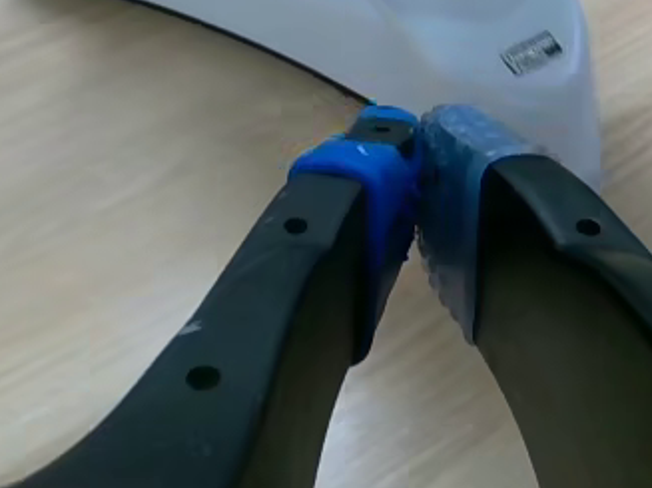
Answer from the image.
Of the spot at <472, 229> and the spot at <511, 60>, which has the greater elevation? the spot at <472, 229>
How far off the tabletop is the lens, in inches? approx. 10.1 in
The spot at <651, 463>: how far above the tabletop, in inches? approx. 7.5 in
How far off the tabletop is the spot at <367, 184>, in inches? approx. 7.2 in
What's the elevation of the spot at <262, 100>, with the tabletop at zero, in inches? approx. 0.0 in
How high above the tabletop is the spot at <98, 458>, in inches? approx. 7.9 in
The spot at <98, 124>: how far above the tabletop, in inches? approx. 0.0 in
